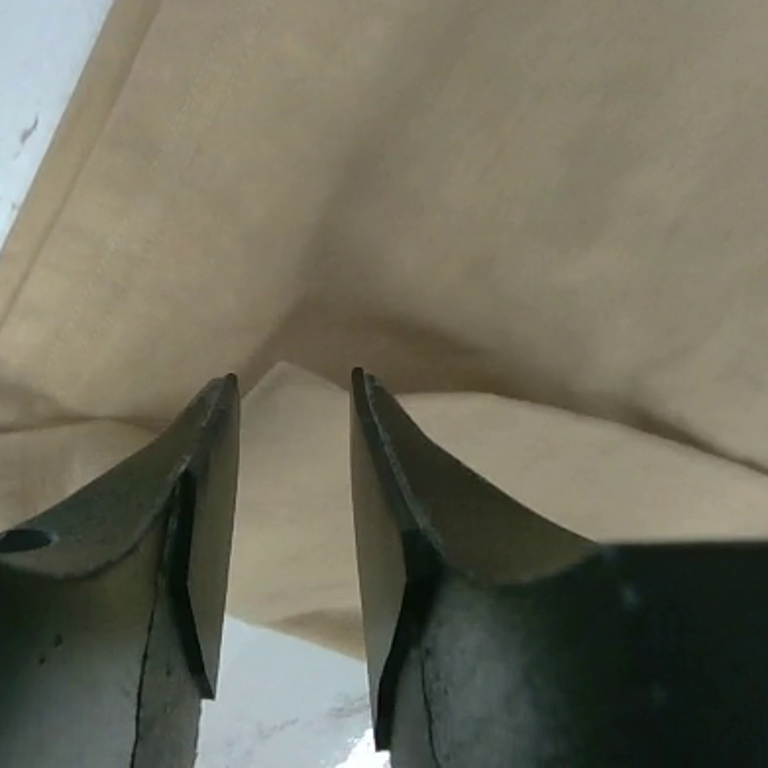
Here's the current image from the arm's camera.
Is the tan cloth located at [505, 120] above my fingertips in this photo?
Yes.

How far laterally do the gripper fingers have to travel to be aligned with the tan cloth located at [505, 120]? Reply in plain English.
Centering the tool tip on the tan cloth located at [505, 120] calls for a sideways translation of 2.0 in to the right.

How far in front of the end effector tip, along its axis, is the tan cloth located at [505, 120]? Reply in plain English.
Along the tool axis, the tan cloth located at [505, 120] sits beyond the tool tip by 2.6 in.

